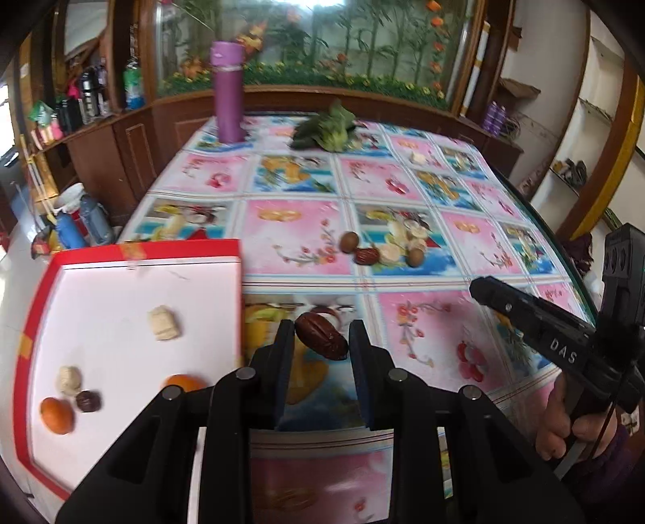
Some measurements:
Query: If the photo is rotated 180 degrees, on which side of the brown longan does the purple bottle seen at (x=228, y=92) appear, left or right?
Result: right
Query: If the purple bottle seen at (x=228, y=92) and the dark red date were towed in a line straight toward the camera, would the purple bottle seen at (x=228, y=92) be in front?
Result: no
Query: When rendering a z-buffer whose values increase with distance from the camera, which has the smaller value, the dark red date or the purple bottle seen at (x=228, y=92)?
Result: the dark red date
